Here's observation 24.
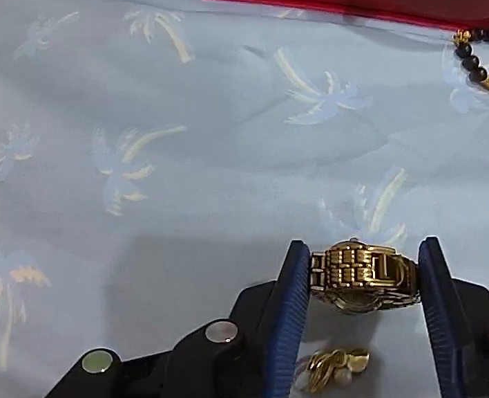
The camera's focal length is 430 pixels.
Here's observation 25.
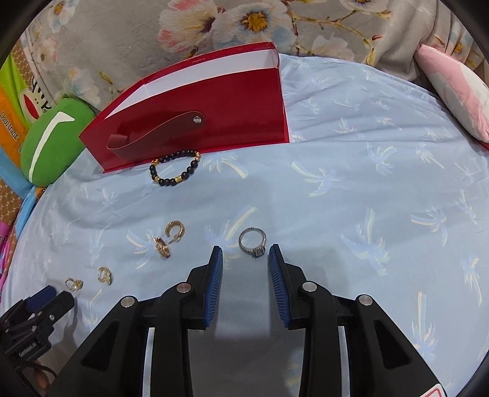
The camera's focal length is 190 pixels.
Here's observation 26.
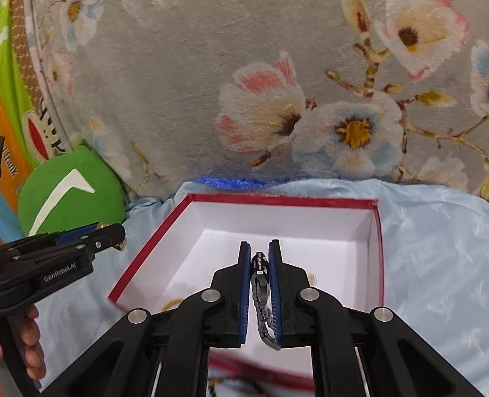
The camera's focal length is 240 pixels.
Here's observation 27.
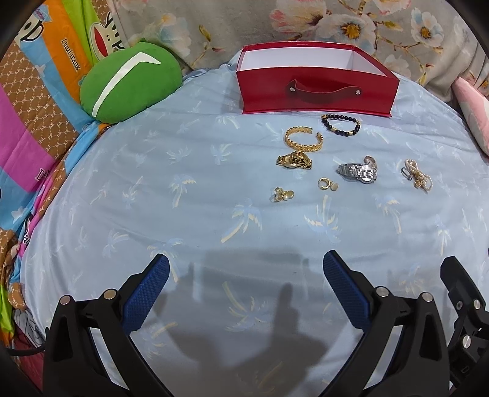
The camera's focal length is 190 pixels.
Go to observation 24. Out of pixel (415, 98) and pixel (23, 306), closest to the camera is pixel (23, 306).
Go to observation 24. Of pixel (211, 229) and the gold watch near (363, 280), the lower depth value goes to the gold watch near (363, 280).
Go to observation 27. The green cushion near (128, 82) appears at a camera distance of 16.2 inches.
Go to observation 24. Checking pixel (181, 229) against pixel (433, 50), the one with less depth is pixel (181, 229).
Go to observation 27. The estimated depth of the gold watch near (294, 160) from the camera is 9.0 inches.
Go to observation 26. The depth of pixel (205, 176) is 21.8 inches.
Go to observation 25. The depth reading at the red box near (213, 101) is 6.8 inches.
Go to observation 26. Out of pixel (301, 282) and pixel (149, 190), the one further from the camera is pixel (149, 190).
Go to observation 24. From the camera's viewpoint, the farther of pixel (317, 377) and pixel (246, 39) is pixel (246, 39).
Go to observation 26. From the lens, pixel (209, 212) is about 17.4 inches away.
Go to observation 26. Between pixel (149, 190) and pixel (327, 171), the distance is 18.0 inches.
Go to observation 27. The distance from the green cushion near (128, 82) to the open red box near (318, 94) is 20.7 inches.
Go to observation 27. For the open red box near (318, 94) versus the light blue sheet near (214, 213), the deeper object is the open red box.
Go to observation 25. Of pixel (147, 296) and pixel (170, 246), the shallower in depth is pixel (147, 296).
